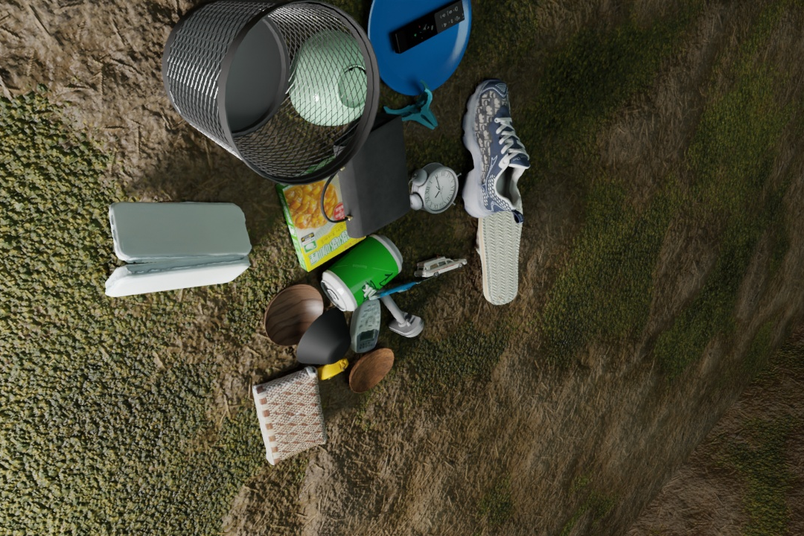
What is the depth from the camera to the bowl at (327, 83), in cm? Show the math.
Opposite edges: (327, 30), (327, 126)
Actual size parallel to the image plane ≈ 15.0 cm
Size in the image = 126 - 30 = 96 px
Focal length ≈ 680 px
Distance = focal length × actual size / size in the image = 680 × 15.0 / 96 = 106.2 cm
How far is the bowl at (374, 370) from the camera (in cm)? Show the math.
Opposite edges: (351, 390), (391, 349)
Actual size parallel to the image plane ≈ 11.5 cm
Size in the image = √((391 - 351)² + (390 - 349)²) = 57 px
Distance = focal length × actual size / size in the image = 680 × 11.5 / 57 = 137.2 cm
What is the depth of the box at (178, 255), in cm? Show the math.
Opposite edges: (113, 249), (251, 248)
Actual size parallel to the image plane ≈ 20.6 cm
Size in the image = √((251 - 113)² + (249 - 248)²) = 138 px
Distance = focal length × actual size / size in the image = 680 × 20.6 / 138 = 101.5 cm
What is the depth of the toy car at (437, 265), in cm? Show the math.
Opposite edges: (414, 273), (466, 259)
Actual size parallel to the image plane ≈ 11.0 cm
Size in the image = √((466 - 414)² + (273 - 259)²) = 54 px
Distance = focal length × actual size / size in the image = 680 × 11.0 / 54 = 138.5 cm
